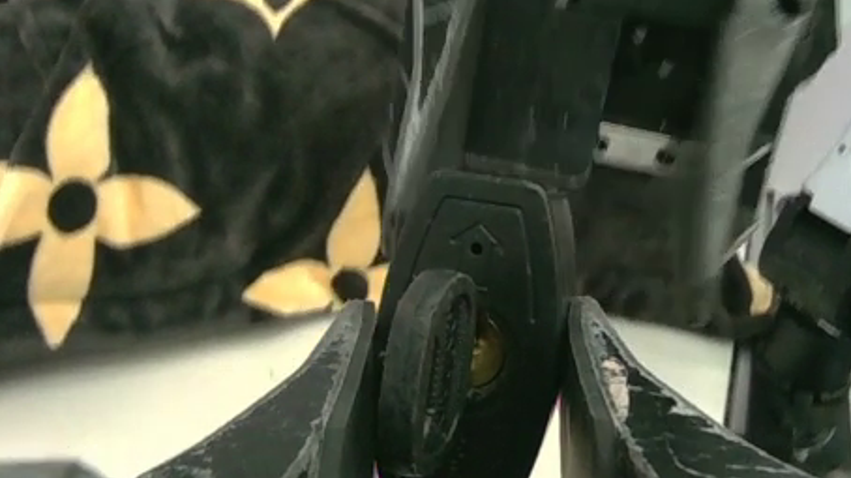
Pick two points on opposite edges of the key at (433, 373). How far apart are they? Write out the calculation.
Actual size: about 1.2 cm
Opposite edges: (382, 367), (471, 378)
Apparent size = sqrt((471 - 382)^2 + (378 - 367)^2) = 90 px
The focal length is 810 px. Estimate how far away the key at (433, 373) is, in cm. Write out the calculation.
Distance = focal length * actual size / apparent size = 810 * 1.2 / 90 = 10.8 cm
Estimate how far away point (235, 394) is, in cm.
55.1
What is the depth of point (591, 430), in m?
0.093
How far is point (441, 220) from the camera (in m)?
0.125
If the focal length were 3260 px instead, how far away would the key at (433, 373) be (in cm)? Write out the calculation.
Distance = focal length * actual size / apparent size = 3260 * 1.2 / 90 = 43.5 cm
